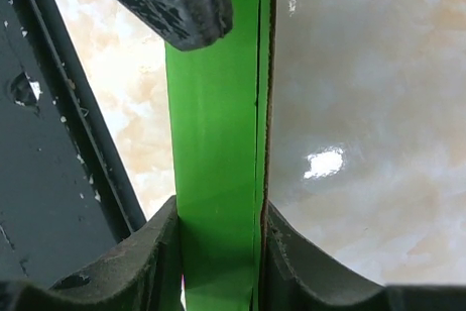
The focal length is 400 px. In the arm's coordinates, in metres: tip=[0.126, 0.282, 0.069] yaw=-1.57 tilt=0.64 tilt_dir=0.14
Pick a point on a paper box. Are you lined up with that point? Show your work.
Paper box: at (217, 153)
Where the gripper would land if lowered straight down: (222, 199)
Gap right in the picture ≈ 0.002 m
Gap up in the picture ≈ 0.027 m
Picture right, in the arm's axes = (cos(yaw), sin(yaw)) = (cos(-1.57), sin(-1.57)) = (0.001, -1.000)
Picture up, in the arm's axes = (-sin(yaw), cos(yaw)) = (1.000, 0.001)
Move = gap right × picture right + gap up × picture up = 0.002 × (0.001, -1.000) + 0.027 × (1.000, 0.001) = (0.027, -0.002) m
Target = tip + move = (0.126, 0.282) + (0.027, -0.002) = (0.153, 0.280) m
Length of the move = √(0.027² + (-0.002)²) = 0.027 m
Lined up (within 0.02 m)? 0.027 ≥ 0.02, so no
